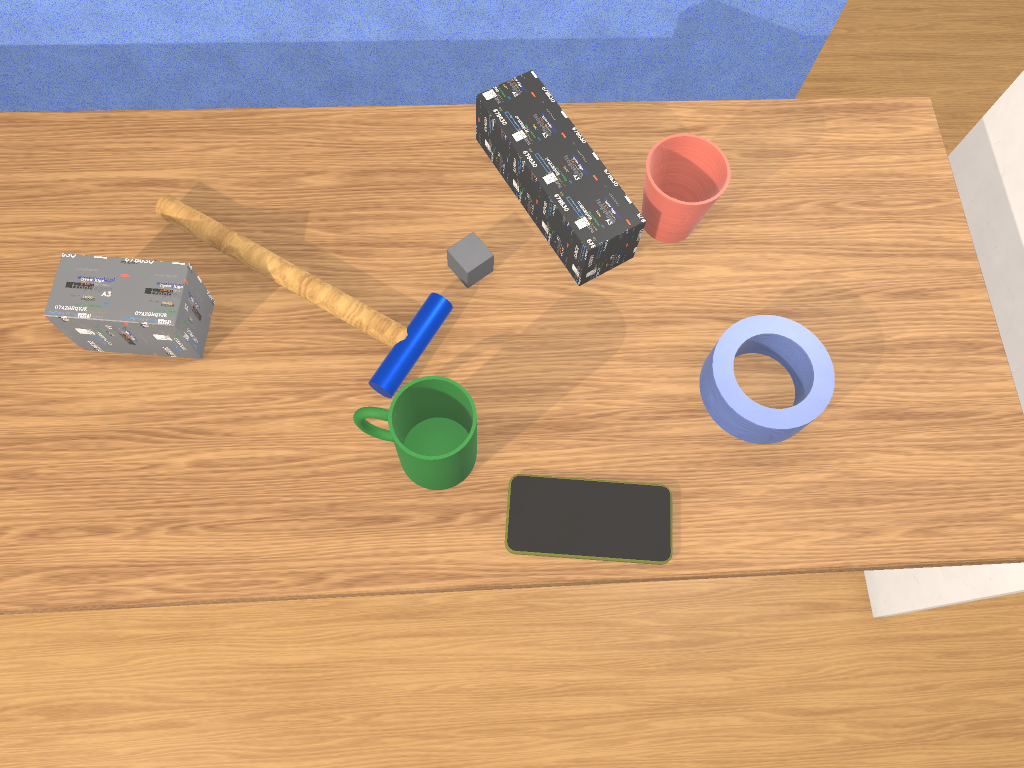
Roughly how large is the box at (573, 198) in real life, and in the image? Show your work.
True size ≈ 22.1 cm
Endpoints: (495, 86), (619, 263)
Size in pixels = √((619 − 495)² + (263 − 86)²) = 216 px
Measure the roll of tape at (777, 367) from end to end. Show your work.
True size ≈ 12.4 cm
Endpoints: (719, 425), (812, 333)
Size in pixels = √((812 − 719)² + (425 − 333)²) = 131 px
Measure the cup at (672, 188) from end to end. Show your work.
True size ≈ 9.8 cm
Endpoints: (646, 222), (710, 141)
Size in pixels = √((710 − 646)² + (222 − 141)²) = 103 px
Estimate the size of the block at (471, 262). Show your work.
True size ≈ 4.1 cm
Endpoints: (458, 242), (482, 277)
Size in pixels = √((482 − 458)² + (277 − 242)²) = 42 px
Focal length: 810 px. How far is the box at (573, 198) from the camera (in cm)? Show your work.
Depth = focal length × true size / size in pixels = 810 × 22.1 / 216 = 82.9 cm
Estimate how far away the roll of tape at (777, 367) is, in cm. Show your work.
Depth = focal length × true size / size in pixels = 810 × 12.4 / 131 = 76.7 cm
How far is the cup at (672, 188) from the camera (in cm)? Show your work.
Depth = focal length × true size / size in pixels = 810 × 9.8 / 103 = 77.1 cm
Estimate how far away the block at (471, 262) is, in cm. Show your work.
Depth = focal length × true size / size in pixels = 810 × 4.1 / 42 = 79.1 cm
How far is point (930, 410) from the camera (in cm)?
79.6
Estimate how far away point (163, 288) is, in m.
0.724
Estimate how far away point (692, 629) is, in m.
1.294
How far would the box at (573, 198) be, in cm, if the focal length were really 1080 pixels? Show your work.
Depth = focal length × true size / size in pixels = 1080 × 22.1 / 216 = 110.5 cm
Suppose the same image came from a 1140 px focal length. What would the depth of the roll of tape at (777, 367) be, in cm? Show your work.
Depth = focal length × true size / size in pixels = 1140 × 12.4 / 131 = 107.9 cm
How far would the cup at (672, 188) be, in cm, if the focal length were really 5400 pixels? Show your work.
Depth = focal length × true size / size in pixels = 5400 × 9.8 / 103 = 513.8 cm
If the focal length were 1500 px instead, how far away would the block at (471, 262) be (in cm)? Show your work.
Depth = focal length × true size / size in pixels = 1500 × 4.1 / 42 = 146.4 cm
